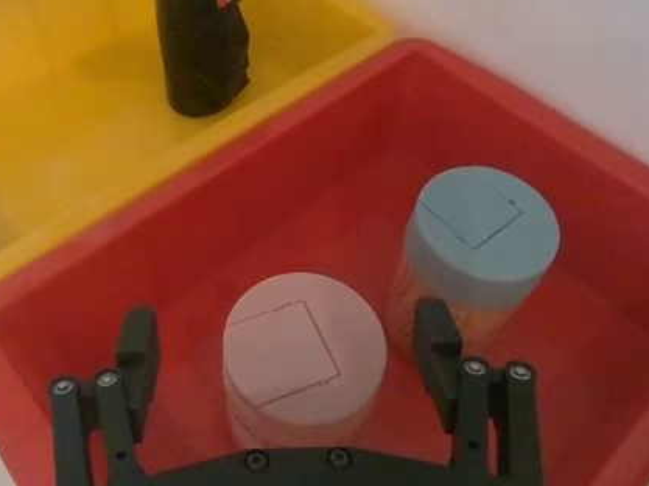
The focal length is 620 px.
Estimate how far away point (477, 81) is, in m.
0.264
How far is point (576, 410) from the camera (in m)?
0.237
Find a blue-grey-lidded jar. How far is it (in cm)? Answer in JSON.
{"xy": [483, 231], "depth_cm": 19.5}
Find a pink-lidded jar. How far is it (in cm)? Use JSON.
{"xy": [304, 351], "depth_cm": 17.2}
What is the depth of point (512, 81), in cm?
26.9
